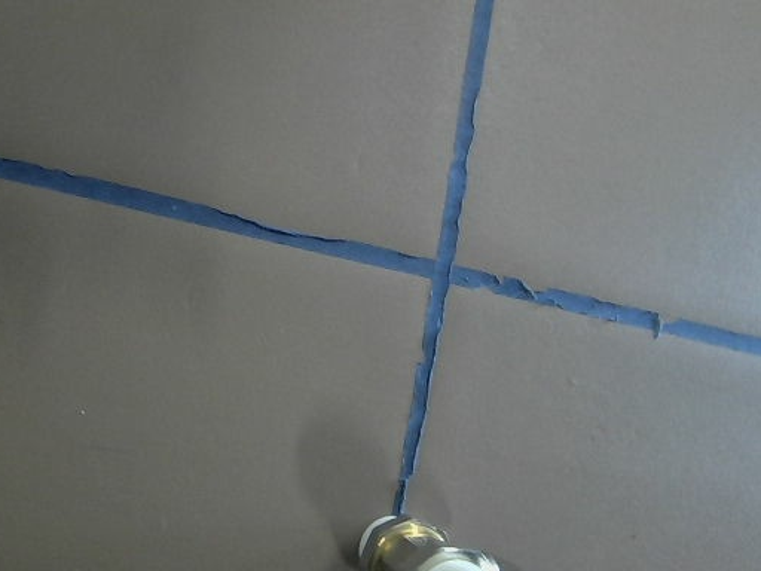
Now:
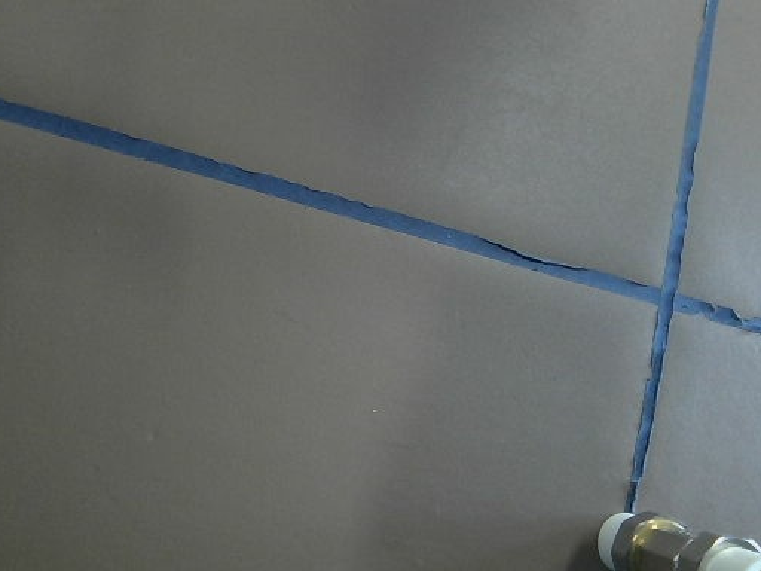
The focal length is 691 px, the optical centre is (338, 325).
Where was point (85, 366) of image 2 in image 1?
out of view
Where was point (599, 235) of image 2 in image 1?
[360, 202]
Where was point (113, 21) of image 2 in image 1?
out of view
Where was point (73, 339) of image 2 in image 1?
out of view
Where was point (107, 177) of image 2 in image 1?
out of view
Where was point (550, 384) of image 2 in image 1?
[301, 373]
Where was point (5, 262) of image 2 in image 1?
out of view
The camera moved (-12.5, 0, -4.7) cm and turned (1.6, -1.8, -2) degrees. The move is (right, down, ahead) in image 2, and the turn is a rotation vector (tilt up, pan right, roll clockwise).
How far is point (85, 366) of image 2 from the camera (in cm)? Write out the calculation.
Same point in image 1: out of view, so can't triangulate
Estimated depth ≈ 33.0 cm
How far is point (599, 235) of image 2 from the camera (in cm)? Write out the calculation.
Same point in image 1: (360, 202)
Lens distortion: small
Corrected for the turn = (360, 202) rotated by (-1.6, 1.8, 2) degrees = (386, 223)
Shift in x = 386 - 599 = -213 px
Pixels from centre = 386 - 338 = 48 px
Depth = (focal length · move right - pixels from centre · move ahead) / shift = (691 · (-12.5) - 48 · (-4.7)) / (-213) = (-8637.5 - (-225.6)) / (-213) = -8411.9 / (-213) = 39.5 cm
